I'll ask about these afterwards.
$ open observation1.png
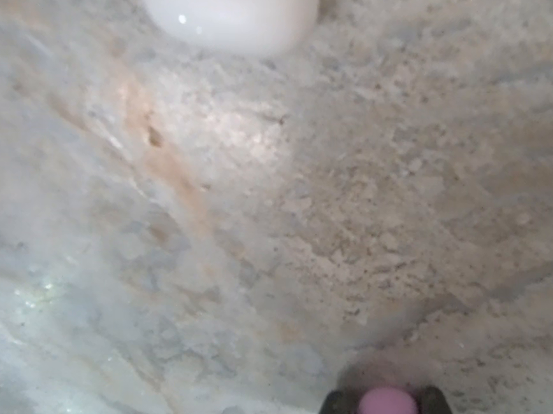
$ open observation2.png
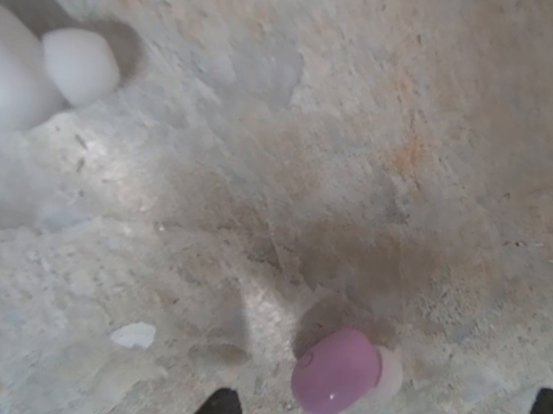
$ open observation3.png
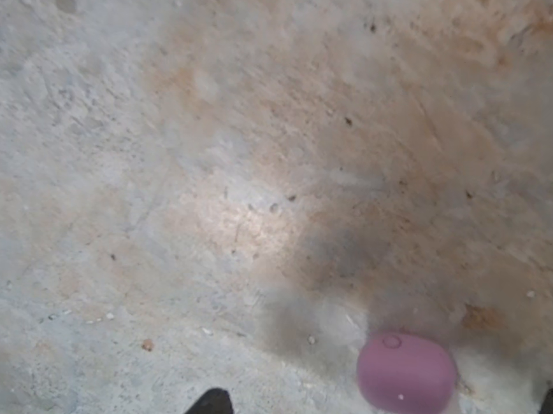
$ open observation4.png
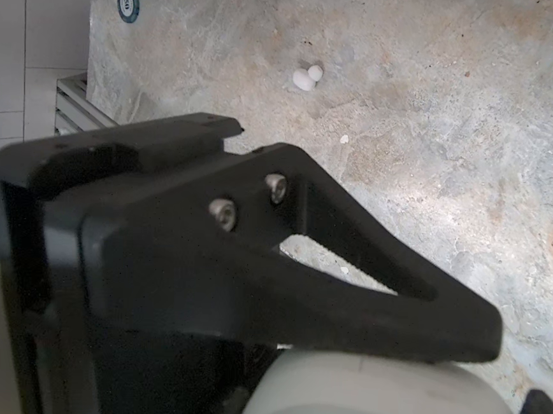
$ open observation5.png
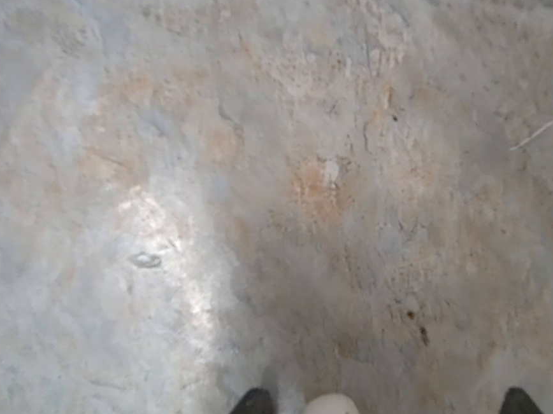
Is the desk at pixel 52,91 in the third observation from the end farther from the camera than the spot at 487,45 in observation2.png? Yes
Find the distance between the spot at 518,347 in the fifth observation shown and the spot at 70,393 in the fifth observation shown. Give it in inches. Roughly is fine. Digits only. 4
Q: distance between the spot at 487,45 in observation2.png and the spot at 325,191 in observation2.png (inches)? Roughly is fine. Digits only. 2
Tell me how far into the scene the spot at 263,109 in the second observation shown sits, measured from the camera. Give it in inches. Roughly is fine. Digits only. 4
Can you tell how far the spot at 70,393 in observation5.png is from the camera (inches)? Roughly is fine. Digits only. 4
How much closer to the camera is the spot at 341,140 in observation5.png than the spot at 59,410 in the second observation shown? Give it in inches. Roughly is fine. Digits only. 1
